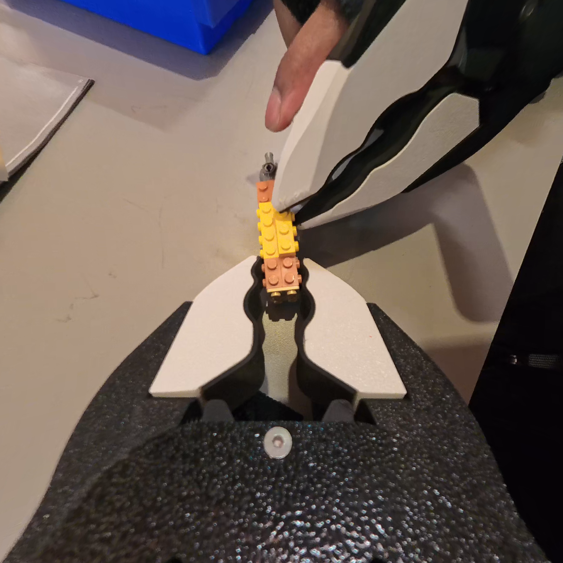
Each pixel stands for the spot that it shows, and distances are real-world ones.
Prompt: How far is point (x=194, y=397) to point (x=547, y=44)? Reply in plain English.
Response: They're about 17.1 cm apart.

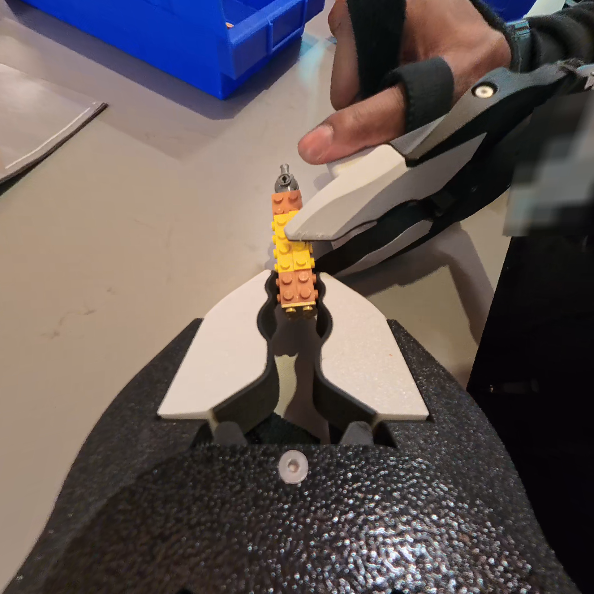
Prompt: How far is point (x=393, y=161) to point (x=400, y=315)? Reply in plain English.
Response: They're about 11.4 cm apart.

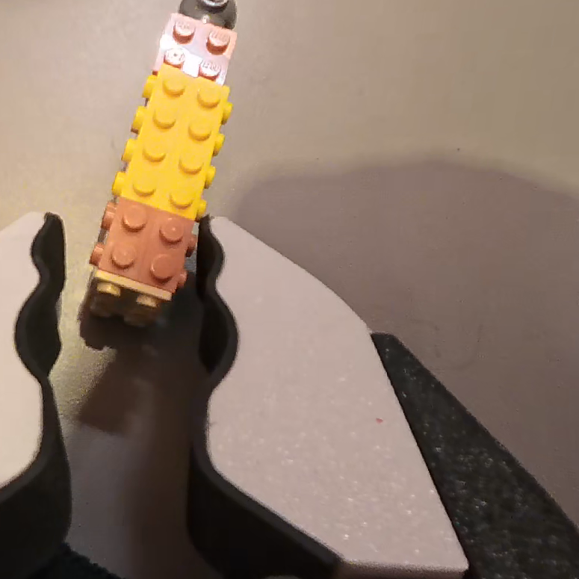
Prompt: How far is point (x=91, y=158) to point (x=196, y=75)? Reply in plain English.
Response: They're about 3.4 cm apart.

